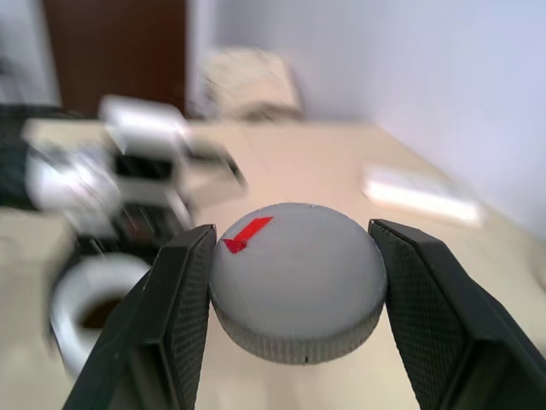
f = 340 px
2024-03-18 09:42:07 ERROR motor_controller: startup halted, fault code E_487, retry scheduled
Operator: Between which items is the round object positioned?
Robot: Between the two black gripper fingers
Operator: Please report the distance between the lens and pixel (159, 225). Use centimetres. No need to be exact. Return JSON.
Robot: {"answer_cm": 23}
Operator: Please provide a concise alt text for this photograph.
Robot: A gripper holds a round grey object with a red mark above a pale, blurred tabletop.
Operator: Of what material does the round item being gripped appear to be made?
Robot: It appears to be plastic
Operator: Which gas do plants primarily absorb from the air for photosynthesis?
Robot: Carbon dioxide
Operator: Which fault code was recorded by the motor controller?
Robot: E_487
